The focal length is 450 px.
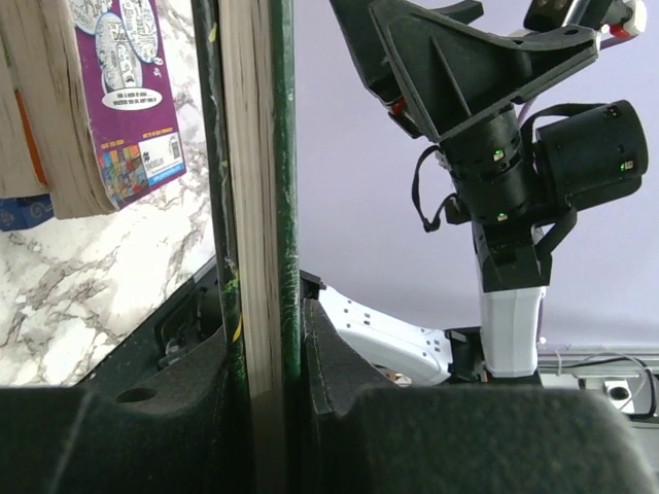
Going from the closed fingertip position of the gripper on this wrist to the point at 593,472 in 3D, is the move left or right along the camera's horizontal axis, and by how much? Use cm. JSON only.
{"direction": "right", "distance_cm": 3.6}

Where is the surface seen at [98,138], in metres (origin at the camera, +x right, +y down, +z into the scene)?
(-0.122, -0.057, 0.228)

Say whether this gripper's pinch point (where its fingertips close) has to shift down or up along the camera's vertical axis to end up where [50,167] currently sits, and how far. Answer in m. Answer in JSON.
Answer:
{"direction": "up", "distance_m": 0.062}

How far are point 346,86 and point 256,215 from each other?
692 mm

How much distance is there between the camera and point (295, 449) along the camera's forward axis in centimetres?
9.8

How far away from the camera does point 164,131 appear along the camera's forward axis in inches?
12.28

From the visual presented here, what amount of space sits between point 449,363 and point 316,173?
0.390m

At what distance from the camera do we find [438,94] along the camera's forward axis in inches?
10.14

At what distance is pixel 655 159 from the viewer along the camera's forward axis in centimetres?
69.7

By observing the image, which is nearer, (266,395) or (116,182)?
(266,395)

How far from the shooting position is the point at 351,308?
53.5 cm

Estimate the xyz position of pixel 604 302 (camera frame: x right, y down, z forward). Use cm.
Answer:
(46.6, 9.4, 78.5)

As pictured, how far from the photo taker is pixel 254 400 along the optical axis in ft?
0.311

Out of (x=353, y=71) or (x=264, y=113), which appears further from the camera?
(x=353, y=71)

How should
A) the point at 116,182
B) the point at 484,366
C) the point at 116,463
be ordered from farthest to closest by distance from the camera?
the point at 484,366 > the point at 116,182 > the point at 116,463

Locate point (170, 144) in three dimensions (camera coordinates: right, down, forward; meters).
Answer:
(-0.117, -0.075, 0.321)

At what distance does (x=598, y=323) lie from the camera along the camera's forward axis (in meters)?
0.799

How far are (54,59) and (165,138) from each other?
4.25 inches

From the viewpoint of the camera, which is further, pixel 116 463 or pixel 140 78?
pixel 140 78

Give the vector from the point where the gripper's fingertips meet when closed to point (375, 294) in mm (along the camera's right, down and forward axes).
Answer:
(102, 70, 700)

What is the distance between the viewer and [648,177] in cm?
70.6

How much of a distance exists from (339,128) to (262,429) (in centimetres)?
69.5

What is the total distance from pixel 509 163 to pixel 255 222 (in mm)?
298

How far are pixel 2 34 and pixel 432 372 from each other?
0.513m

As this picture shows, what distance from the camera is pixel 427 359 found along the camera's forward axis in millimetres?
542

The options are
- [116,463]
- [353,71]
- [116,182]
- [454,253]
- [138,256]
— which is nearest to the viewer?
[116,463]

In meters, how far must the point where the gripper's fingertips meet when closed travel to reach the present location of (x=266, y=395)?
0.055
